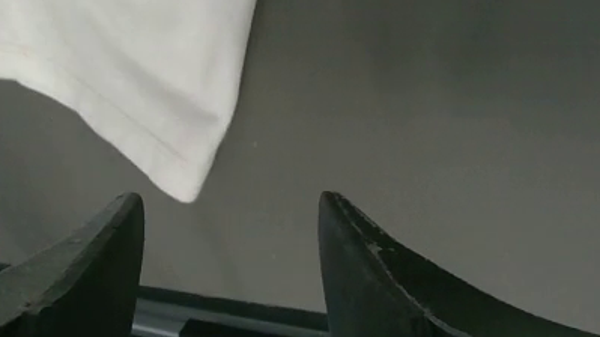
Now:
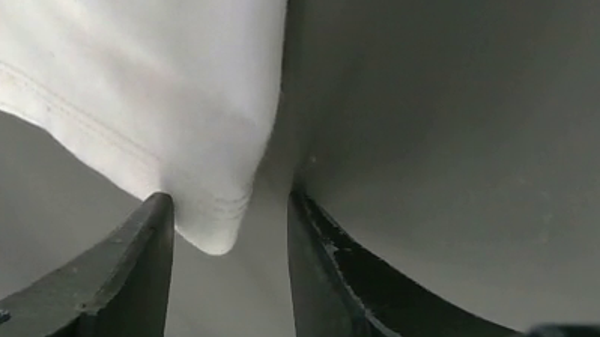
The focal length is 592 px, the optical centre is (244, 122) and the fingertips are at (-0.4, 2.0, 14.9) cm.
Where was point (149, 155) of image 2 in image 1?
[146, 132]
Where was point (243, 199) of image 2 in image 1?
[207, 166]
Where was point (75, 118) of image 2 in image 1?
[99, 103]
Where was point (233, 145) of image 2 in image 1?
[205, 135]
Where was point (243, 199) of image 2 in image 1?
[207, 166]
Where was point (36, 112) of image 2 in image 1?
[70, 96]
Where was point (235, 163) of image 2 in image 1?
[204, 141]
